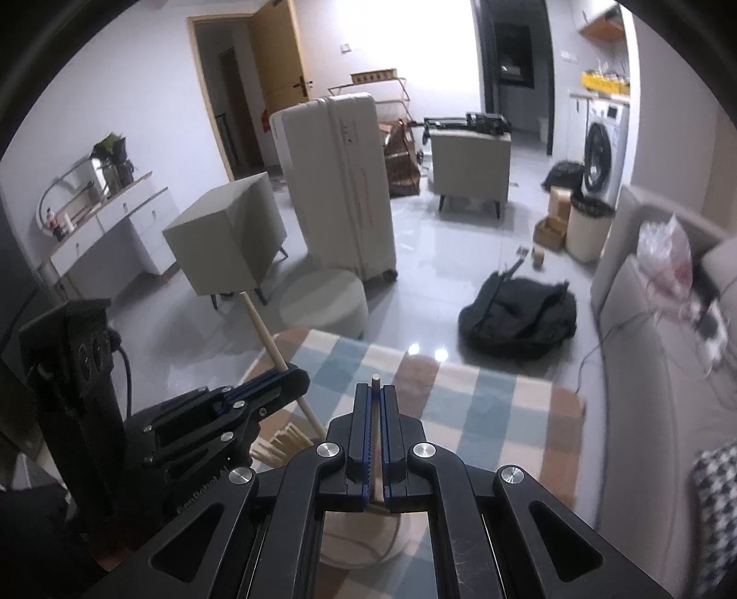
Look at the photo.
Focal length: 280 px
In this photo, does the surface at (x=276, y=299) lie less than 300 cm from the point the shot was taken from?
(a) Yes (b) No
a
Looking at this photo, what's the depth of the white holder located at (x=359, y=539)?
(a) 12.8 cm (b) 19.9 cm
b
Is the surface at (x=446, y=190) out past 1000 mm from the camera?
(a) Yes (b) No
a
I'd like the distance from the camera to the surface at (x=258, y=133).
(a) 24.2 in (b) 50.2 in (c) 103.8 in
c
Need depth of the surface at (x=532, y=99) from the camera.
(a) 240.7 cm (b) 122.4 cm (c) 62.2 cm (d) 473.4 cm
a
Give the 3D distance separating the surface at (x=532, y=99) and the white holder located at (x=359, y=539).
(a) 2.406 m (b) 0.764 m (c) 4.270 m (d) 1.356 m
c
